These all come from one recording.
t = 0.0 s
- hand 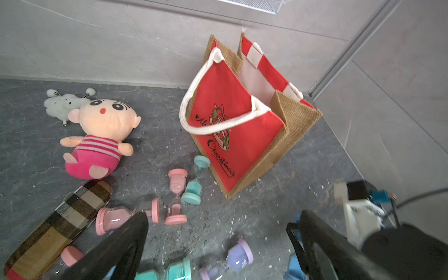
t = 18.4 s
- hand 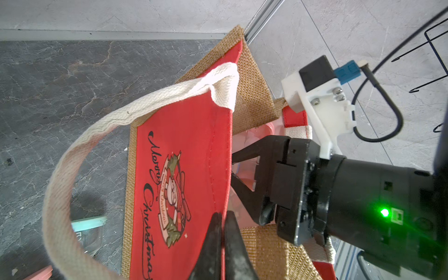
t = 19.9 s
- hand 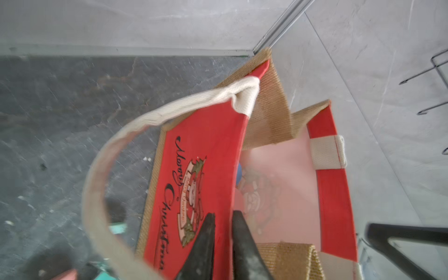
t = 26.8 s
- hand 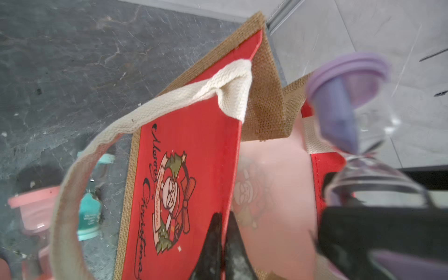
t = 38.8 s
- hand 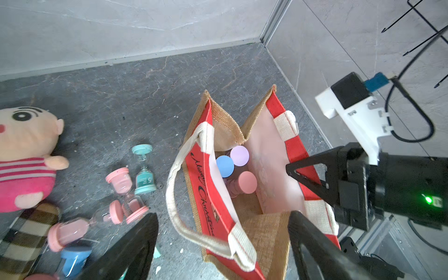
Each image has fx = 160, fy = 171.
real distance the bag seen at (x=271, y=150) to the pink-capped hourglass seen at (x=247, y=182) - 91 mm.
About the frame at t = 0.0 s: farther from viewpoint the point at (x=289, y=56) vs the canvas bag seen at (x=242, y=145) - The point at (x=289, y=56).
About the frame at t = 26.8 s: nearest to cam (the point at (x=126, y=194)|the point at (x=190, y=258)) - The point at (x=190, y=258).
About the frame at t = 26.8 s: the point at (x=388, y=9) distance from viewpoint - 369 mm.
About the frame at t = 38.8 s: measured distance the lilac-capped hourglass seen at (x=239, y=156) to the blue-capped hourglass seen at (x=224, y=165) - 40 mm.
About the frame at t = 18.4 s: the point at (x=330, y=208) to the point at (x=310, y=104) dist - 81 mm.
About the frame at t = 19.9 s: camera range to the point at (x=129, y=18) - 300 mm.
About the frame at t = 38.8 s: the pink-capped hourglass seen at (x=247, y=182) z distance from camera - 333 mm.
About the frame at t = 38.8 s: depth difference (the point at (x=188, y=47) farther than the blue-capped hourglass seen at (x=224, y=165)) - 252 mm.
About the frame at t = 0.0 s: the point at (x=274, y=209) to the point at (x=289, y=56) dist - 511 mm.
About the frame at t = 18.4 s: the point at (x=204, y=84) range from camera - 103 mm.
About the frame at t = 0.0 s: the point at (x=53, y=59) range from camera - 436 mm.
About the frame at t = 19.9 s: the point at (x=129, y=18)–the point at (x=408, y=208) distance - 819 mm.
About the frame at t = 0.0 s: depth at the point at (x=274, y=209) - 409 mm.
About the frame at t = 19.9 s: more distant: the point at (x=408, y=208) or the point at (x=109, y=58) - The point at (x=408, y=208).
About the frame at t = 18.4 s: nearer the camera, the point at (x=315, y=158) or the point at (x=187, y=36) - The point at (x=315, y=158).
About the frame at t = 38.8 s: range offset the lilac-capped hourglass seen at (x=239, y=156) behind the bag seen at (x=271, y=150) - 50 mm.
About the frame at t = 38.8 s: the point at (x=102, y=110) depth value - 408 mm.
